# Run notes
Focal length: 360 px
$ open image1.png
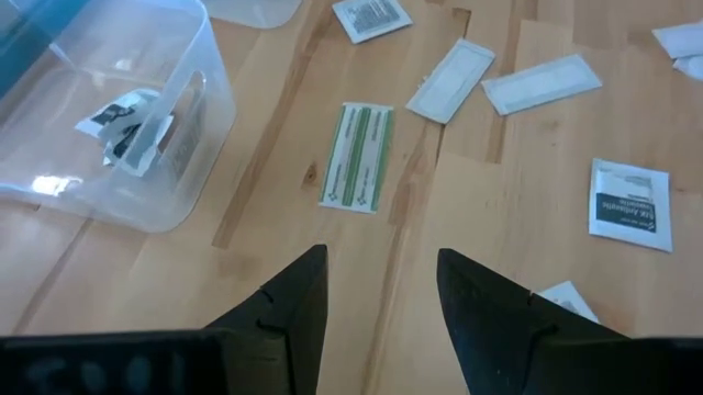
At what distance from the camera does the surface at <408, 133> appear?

About 0.264 m from the camera.

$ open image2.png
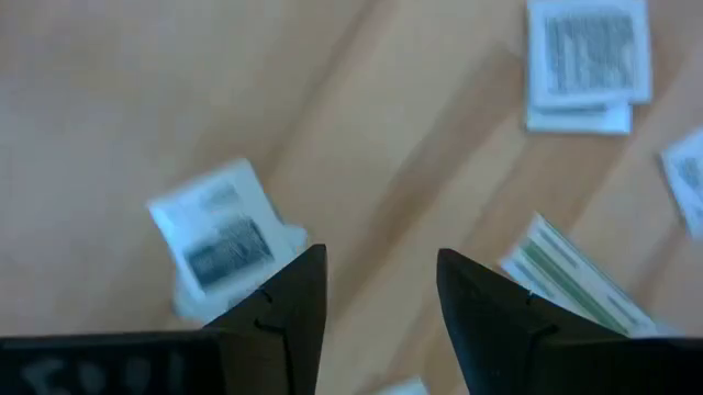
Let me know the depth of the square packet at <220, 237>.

The camera is 0.166 m from the square packet at <220, 237>.

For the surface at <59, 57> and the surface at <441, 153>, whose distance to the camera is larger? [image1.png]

I think the surface at <59, 57>.

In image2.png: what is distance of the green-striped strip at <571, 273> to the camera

Approximately 0.177 m.

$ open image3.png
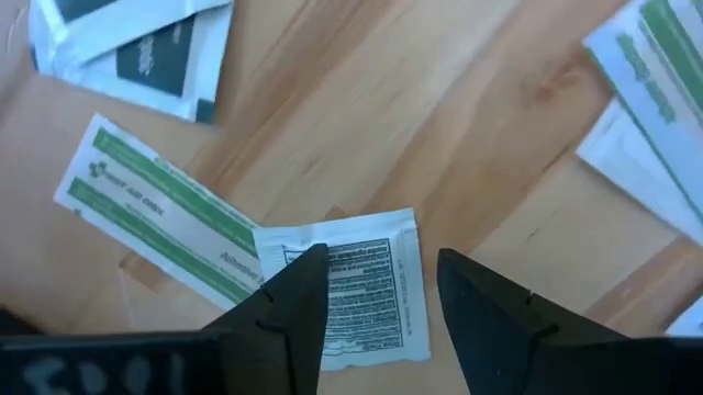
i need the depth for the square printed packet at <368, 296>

The square printed packet at <368, 296> sits about 0.121 m away.

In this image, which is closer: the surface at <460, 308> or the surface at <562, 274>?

The surface at <460, 308> is the nearer one.

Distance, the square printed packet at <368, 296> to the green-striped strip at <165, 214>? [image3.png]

That's roughly 0.073 m.

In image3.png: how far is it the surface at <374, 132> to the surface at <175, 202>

It's about 0.069 m.

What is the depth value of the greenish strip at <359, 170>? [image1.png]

Depth: 0.252 m.

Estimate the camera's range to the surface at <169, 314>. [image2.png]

I'd estimate 0.169 m.

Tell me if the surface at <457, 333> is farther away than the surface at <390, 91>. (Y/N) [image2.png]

N

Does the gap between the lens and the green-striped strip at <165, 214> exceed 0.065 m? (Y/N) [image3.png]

Y

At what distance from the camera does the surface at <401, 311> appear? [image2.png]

I'd say 0.175 m.

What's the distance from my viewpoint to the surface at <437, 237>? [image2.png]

Roughly 0.172 m.

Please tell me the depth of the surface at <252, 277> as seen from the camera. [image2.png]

0.169 m, roughly.

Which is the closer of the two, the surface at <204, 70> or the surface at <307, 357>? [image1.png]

That would be the surface at <307, 357>.

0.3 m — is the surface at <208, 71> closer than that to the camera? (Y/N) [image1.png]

Y

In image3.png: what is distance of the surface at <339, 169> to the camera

About 0.110 m from the camera.

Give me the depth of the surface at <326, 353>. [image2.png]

Its depth is about 0.175 m.

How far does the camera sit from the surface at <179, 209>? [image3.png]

It's 0.117 m away.

